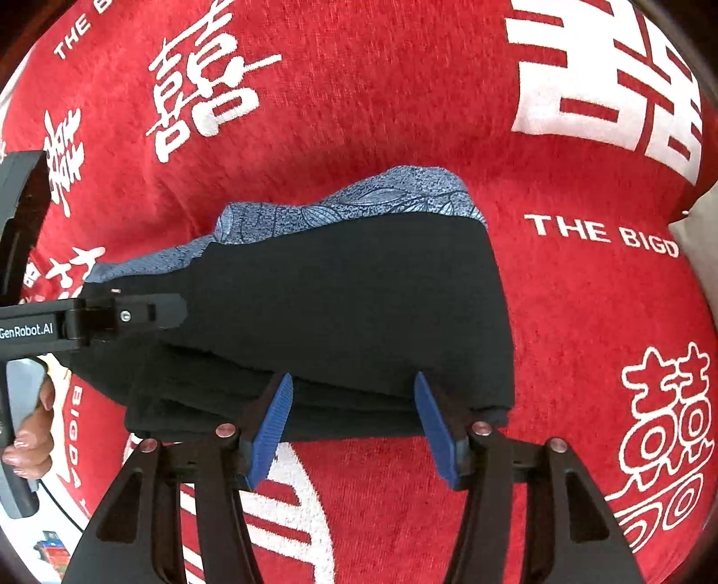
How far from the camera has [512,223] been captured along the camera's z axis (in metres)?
0.201

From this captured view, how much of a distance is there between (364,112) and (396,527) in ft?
0.942

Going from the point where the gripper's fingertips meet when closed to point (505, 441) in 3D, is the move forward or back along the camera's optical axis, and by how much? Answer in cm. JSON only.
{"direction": "back", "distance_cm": 6.4}

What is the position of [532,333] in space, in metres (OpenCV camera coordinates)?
(0.121, 0.018, 0.157)

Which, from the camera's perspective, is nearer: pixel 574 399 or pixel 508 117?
pixel 574 399

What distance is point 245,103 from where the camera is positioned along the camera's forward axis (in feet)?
0.570

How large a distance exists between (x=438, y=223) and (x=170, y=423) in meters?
0.214

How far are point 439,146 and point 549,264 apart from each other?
134 mm

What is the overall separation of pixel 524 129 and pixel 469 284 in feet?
0.537

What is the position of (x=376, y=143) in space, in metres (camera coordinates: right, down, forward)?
(0.020, -0.138, 0.205)

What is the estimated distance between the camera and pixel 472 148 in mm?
197

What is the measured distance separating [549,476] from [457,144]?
0.784 ft

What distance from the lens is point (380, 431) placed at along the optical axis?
13.1 centimetres

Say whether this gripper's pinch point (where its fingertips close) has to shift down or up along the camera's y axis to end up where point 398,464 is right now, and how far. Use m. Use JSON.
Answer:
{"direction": "down", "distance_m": 0.056}

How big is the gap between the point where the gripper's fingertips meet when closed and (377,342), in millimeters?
24

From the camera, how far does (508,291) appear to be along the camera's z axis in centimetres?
17.5

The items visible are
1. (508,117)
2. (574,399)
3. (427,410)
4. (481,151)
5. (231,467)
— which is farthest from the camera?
(481,151)

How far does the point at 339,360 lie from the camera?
14.0 cm

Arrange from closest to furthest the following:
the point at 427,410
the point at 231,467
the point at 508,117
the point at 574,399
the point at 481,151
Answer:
1. the point at 231,467
2. the point at 427,410
3. the point at 574,399
4. the point at 508,117
5. the point at 481,151

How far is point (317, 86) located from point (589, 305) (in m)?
0.265

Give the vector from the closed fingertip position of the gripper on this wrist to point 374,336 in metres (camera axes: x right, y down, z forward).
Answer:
(0.010, -0.021, 0.012)

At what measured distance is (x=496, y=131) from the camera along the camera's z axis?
0.176 metres

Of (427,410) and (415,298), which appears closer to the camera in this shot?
(427,410)

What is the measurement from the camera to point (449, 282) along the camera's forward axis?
0.466 ft

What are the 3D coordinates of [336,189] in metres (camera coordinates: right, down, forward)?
(-0.016, -0.116, 0.259)

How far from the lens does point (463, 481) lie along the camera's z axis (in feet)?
0.198

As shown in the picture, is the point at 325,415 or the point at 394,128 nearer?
the point at 325,415
